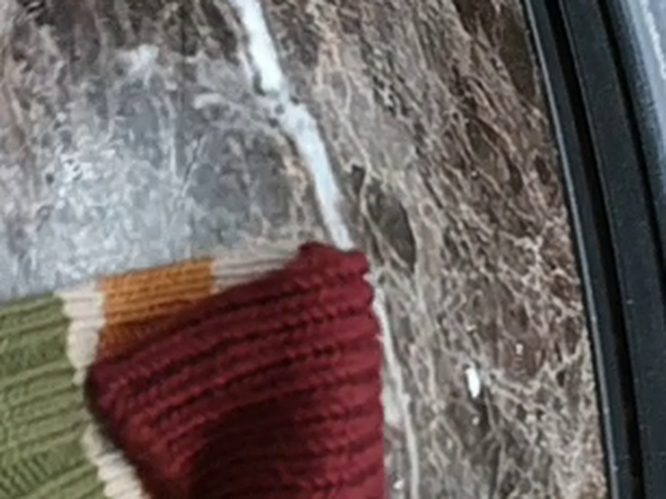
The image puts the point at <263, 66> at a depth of 0.113 meters.
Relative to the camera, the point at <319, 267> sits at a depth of 0.085 meters.
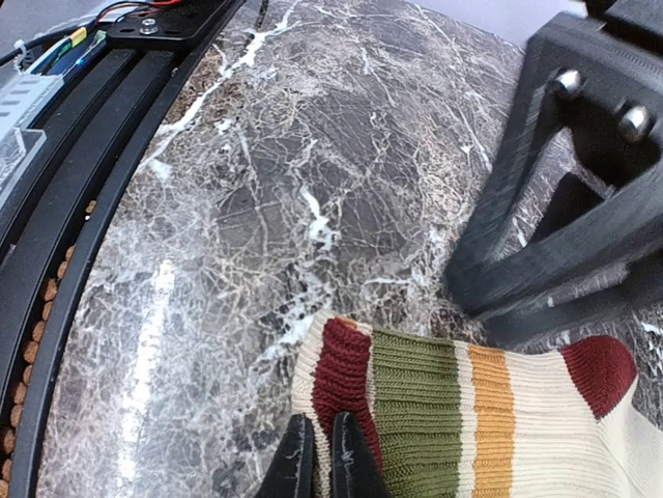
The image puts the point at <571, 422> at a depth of 0.109 meters.
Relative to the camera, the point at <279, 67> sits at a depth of 0.207 meters.
